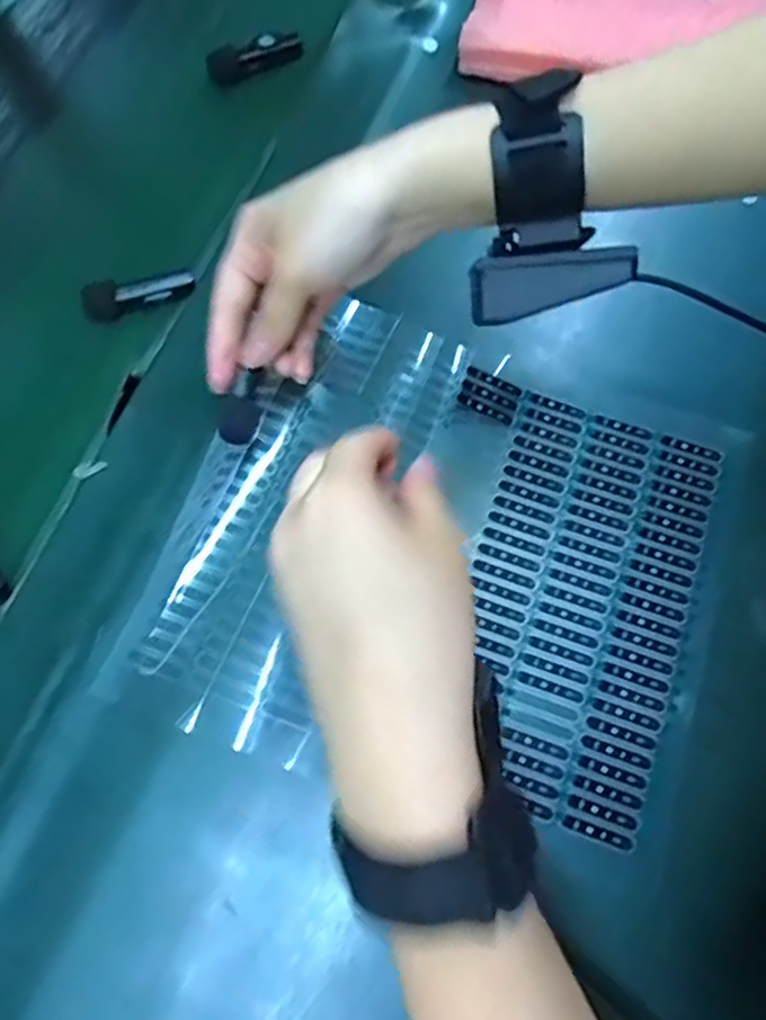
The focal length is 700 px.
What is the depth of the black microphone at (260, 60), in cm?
46.0
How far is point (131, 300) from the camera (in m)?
0.395
